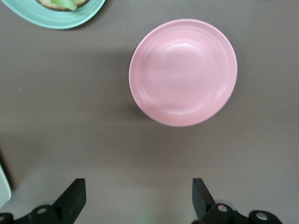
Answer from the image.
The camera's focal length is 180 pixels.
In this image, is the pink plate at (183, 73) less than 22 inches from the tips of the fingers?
Yes.
